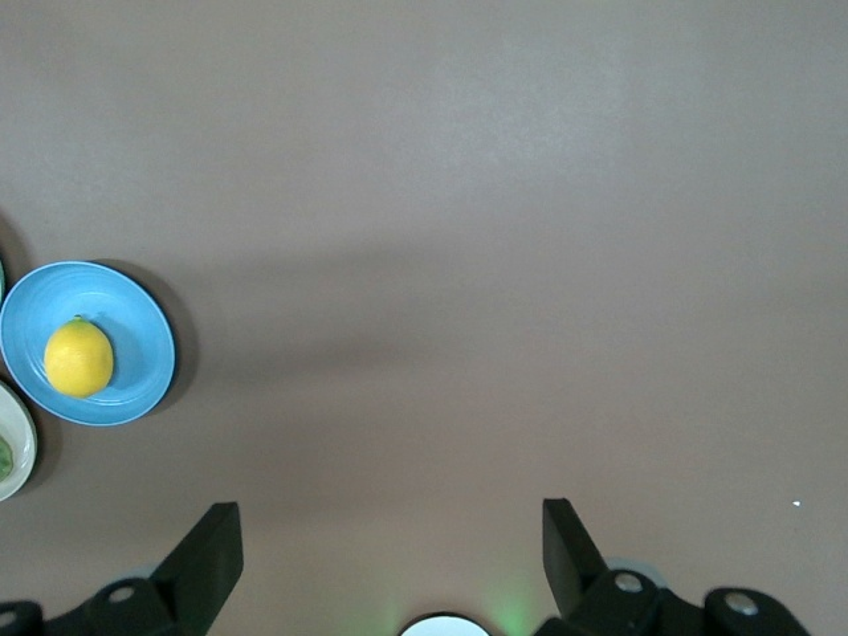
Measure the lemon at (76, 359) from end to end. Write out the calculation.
Real size ≈ 7.4 cm
Edge pixels: (53, 335), (103, 386)
Size in the image = √((103 − 53)² + (386 − 335)²) = 71 px
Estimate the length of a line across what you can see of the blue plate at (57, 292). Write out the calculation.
Real size ≈ 19.8 cm
Edge pixels: (23, 279), (151, 407)
Size in the image = √((151 − 23)² + (407 − 279)²) = 181 px
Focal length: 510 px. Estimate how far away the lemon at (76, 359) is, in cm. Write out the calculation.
Distance from the camera = focal length × real size ÷ size in the image = 510 × 7.4 ÷ 71 = 53.2 cm
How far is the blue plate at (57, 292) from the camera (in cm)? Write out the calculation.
Distance from the camera = focal length × real size ÷ size in the image = 510 × 19.8 ÷ 181 = 55.8 cm
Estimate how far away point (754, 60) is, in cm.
52.7
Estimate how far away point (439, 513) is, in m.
0.664
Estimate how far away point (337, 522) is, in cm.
66.9
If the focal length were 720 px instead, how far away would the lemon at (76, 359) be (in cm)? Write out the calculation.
Distance from the camera = focal length × real size ÷ size in the image = 720 × 7.4 ÷ 71 = 75.0 cm
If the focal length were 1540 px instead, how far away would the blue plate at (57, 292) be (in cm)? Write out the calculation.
Distance from the camera = focal length × real size ÷ size in the image = 1540 × 19.8 ÷ 181 = 168.5 cm
